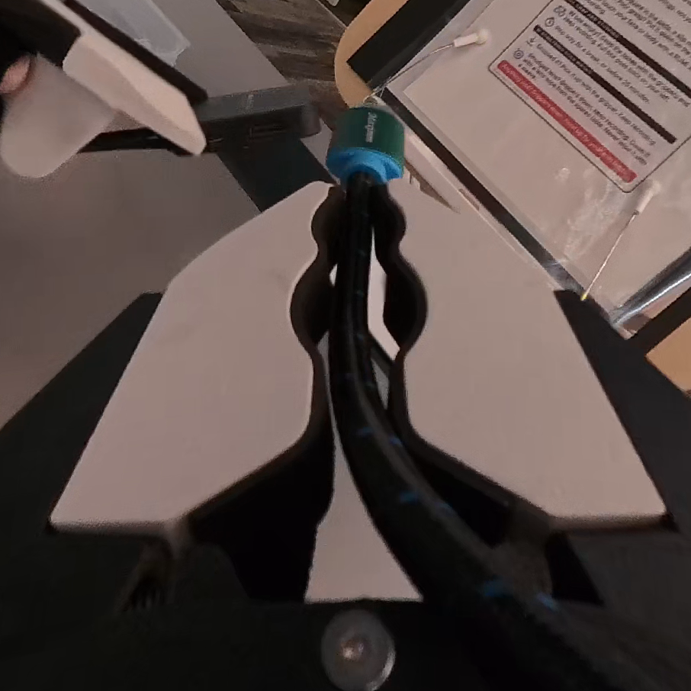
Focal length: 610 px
Give me the range from the camera to point column 384, row 236.
Answer: 12.0 cm
How much farther from the viewer is point column 6, row 367 than point column 420, row 536?
Answer: 26.1 cm
What is the distance between the camera and the switch @ column 261, row 114?
Answer: 23.4 cm
How far does the camera sit from point column 573, row 416?
Answer: 7.7 cm
